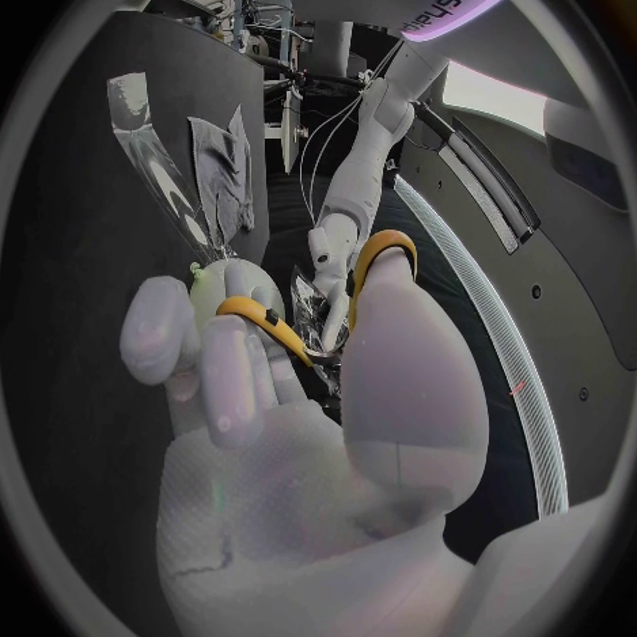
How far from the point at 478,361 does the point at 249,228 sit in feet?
4.958

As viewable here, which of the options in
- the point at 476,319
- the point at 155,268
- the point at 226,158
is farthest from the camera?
the point at 476,319

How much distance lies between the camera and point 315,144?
201.9 cm

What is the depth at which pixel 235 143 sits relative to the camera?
0.320 m

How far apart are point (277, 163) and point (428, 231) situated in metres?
2.091

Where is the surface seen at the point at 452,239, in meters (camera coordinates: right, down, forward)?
(1.344, -0.624, 1.478)

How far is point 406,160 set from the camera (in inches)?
82.62

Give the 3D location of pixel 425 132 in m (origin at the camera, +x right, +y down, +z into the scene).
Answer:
(1.356, -1.861, 1.605)

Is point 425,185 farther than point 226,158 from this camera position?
Yes

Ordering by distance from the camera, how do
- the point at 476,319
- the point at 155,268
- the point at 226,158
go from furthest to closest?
1. the point at 476,319
2. the point at 226,158
3. the point at 155,268

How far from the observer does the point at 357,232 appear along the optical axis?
32.2 cm

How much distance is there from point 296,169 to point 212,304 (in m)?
2.597

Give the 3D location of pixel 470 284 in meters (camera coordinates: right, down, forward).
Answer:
(1.371, -0.240, 1.308)

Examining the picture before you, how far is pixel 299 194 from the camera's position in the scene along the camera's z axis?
6.096ft

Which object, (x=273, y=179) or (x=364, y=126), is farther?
(x=273, y=179)

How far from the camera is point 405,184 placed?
2189mm

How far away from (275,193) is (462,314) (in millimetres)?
2089

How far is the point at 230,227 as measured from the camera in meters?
0.380

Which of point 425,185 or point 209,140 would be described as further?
point 425,185

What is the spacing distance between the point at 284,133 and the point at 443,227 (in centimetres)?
170.5

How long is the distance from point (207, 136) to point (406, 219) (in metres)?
2.242

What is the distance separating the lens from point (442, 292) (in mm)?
1309

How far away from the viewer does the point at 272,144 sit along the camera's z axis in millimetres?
1967
